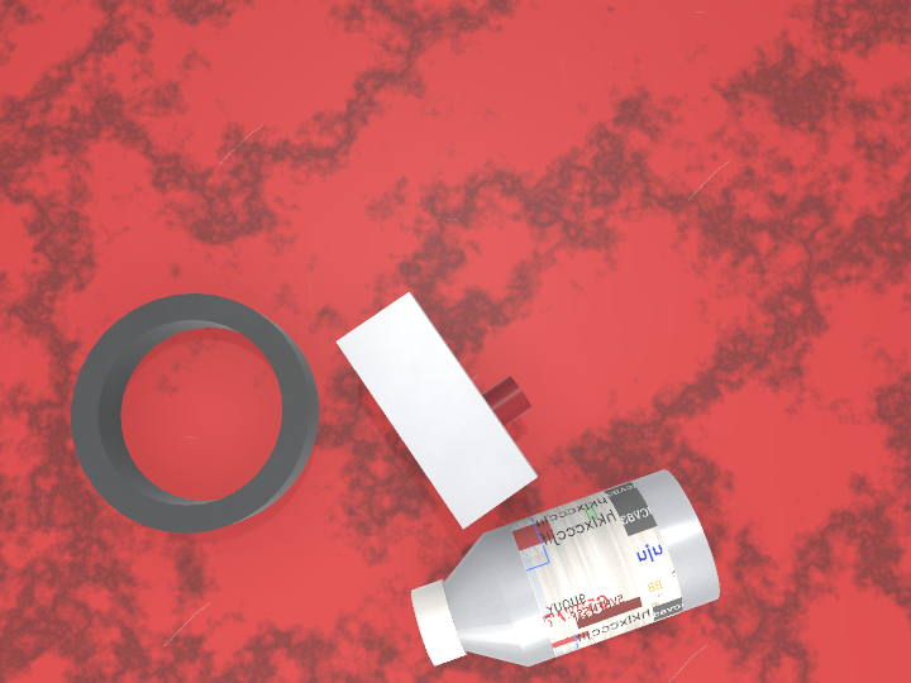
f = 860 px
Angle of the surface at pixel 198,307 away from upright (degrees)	90
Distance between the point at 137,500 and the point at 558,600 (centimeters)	17.3
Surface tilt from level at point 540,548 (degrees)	39
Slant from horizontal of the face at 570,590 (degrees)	0
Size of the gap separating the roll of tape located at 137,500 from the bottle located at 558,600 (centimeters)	6.7
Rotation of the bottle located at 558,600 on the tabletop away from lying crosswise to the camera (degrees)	19
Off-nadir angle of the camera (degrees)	6
